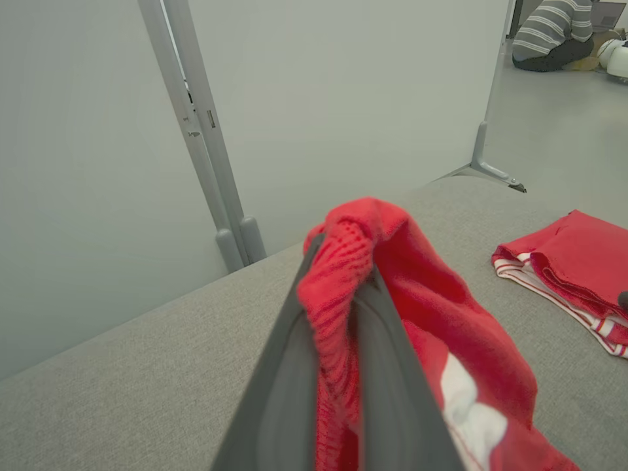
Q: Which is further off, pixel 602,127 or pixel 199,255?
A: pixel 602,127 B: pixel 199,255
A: A
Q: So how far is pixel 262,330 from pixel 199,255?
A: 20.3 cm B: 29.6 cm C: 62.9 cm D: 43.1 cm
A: D
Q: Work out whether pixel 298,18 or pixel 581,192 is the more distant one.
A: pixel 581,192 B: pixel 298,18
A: A
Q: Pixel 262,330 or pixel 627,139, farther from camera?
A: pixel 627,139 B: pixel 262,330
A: A
